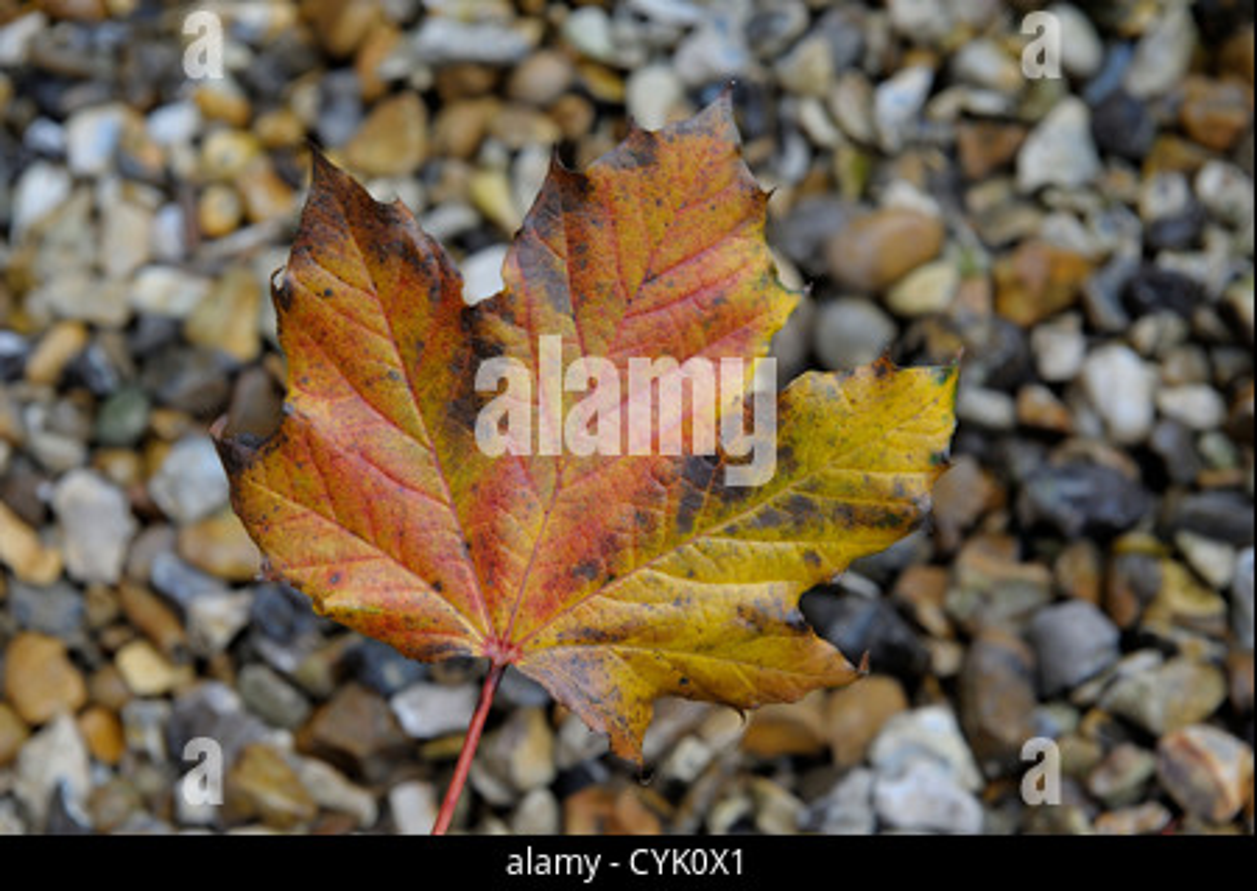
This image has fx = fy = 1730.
Guess the length of the brown pebble located at [884, 247]. In inches, please.
Answer:
About 1.0 inches
How wide is the pebble located at [998, 699] where the fingers would close on it, in inches?
Answer:
About 0.6 inches
What's the depth to the pebble located at [998, 699], in inches?
Answer:
About 12.7 inches
Tell me how long the pebble located at [998, 699] is, end to end. In inches, please.
Answer:
About 1.1 inches
What is the maximum extent of the gray stone located at [470, 40], in inches?
Answer:
About 1.0 inches
What distance is there between the pebble located at [998, 699] and the wet stone located at [1082, 501], in inches?
Answer:
About 1.7 inches
